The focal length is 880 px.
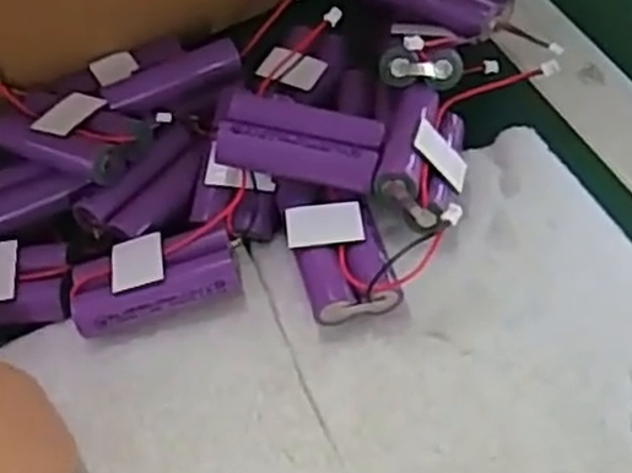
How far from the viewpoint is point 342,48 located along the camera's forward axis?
0.434 meters

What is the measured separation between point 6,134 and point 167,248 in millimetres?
105

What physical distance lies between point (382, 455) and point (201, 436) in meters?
0.067

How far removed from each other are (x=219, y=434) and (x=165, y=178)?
119 mm

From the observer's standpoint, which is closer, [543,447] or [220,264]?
[543,447]

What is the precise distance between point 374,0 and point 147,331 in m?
0.199

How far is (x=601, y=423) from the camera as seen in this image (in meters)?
0.318

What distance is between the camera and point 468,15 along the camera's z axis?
1.337ft

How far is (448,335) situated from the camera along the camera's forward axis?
345mm

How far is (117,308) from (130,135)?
81mm

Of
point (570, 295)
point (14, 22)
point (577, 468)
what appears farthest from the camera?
point (14, 22)

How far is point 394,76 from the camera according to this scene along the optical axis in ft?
1.286

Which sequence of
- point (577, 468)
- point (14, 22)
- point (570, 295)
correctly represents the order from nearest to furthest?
point (577, 468) < point (570, 295) < point (14, 22)

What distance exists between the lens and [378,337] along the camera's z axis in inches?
13.64

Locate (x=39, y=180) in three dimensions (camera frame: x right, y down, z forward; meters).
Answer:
(-0.124, -0.025, 0.398)

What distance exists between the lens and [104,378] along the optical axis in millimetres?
347

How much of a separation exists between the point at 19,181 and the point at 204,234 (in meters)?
0.098

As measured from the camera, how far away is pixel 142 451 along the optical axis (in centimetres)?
32.8

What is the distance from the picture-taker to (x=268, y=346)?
346 mm

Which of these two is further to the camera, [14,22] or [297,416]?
[14,22]

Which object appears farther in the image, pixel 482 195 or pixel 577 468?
pixel 482 195

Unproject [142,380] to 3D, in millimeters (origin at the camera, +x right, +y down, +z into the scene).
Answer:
(-67, 56, 344)

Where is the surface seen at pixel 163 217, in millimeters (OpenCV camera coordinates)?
(-65, -8, 378)
